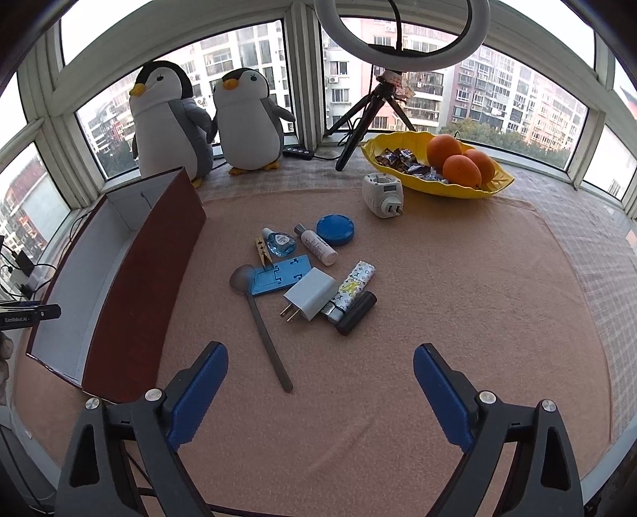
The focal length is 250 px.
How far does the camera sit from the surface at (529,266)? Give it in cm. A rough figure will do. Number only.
28

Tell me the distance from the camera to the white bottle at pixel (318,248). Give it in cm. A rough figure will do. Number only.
29

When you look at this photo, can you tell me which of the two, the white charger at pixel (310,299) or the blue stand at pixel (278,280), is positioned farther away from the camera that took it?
blue stand

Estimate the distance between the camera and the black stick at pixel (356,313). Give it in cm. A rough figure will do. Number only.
24

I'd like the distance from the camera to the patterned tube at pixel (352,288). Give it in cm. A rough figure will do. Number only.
26

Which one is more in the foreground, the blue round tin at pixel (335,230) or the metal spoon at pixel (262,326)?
metal spoon

